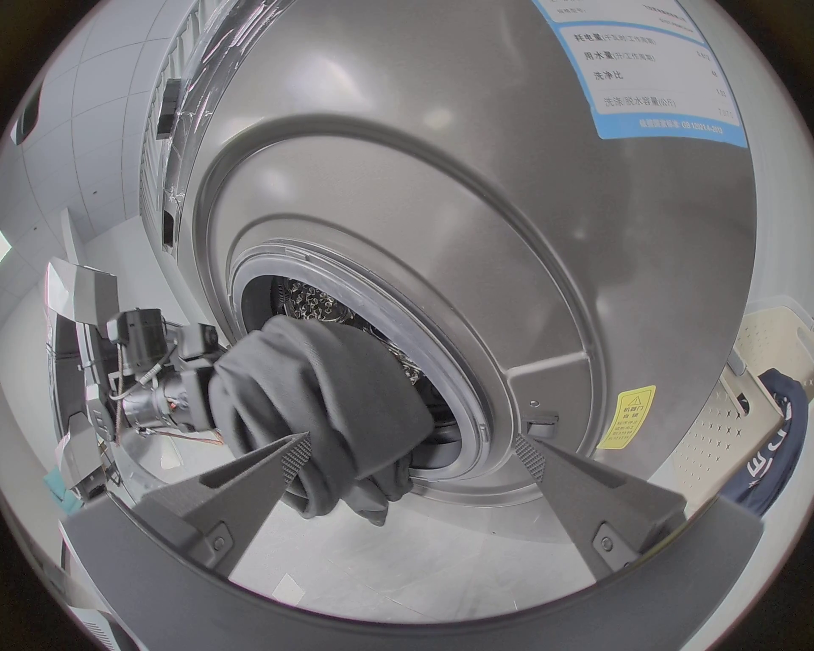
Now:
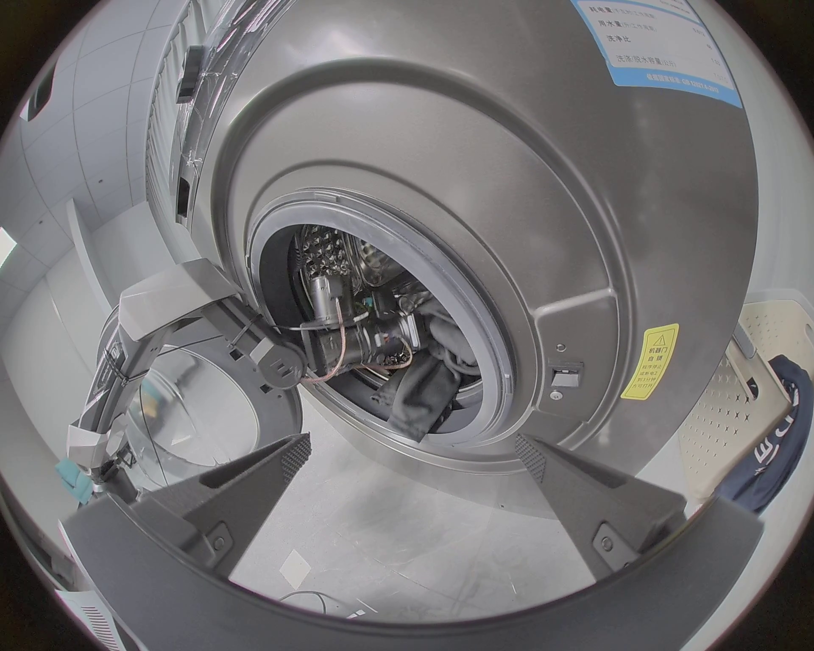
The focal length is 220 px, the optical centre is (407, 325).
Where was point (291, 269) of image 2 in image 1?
[275, 311]
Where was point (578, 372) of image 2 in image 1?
[553, 424]
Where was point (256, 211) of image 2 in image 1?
[235, 256]
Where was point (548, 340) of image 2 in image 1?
[521, 397]
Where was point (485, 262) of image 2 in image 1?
[455, 325]
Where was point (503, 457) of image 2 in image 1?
[488, 491]
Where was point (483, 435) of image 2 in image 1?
[467, 474]
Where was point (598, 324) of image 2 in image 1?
[571, 384]
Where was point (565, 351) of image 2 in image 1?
[539, 407]
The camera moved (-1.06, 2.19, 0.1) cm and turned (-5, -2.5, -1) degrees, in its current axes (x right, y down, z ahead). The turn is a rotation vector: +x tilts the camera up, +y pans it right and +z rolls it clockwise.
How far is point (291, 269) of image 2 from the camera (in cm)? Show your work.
Match in image 1: (275, 311)
Lens distortion: too large to triangulate
Depth: about 28.0 cm
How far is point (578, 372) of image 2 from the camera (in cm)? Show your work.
Match in image 1: (553, 424)
Lens distortion: too large to triangulate
Depth: about 10.7 cm
